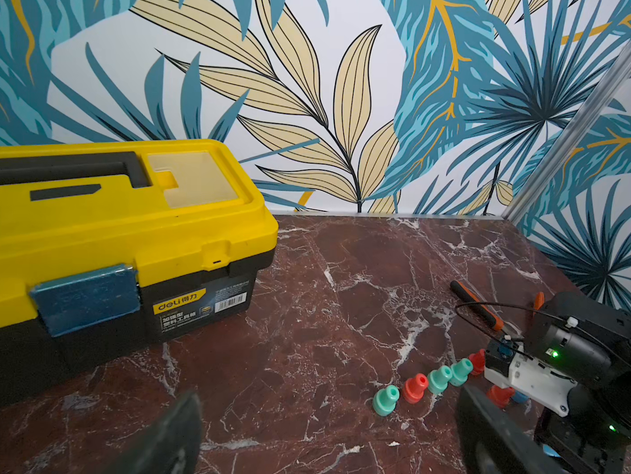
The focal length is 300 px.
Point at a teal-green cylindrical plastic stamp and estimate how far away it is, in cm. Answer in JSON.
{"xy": [384, 401], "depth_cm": 37.0}
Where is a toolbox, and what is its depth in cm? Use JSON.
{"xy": [75, 252], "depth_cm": 23.1}
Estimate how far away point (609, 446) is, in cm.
29.9
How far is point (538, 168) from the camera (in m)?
0.853
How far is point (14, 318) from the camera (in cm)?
22.0
